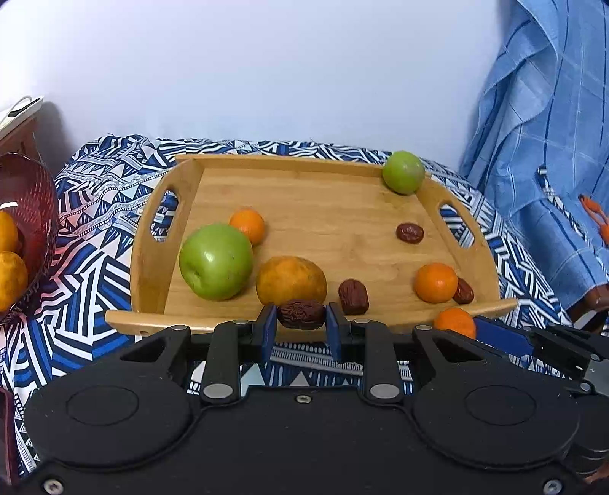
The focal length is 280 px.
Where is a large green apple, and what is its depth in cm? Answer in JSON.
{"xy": [216, 256], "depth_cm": 18.9}
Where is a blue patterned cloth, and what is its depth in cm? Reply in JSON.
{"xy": [106, 184], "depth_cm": 32.0}
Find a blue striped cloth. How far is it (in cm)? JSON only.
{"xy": [510, 165], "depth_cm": 47.2}
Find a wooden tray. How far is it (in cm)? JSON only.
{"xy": [330, 213], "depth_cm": 32.1}
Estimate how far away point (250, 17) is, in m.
0.357
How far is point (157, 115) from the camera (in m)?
0.452
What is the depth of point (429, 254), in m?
0.296
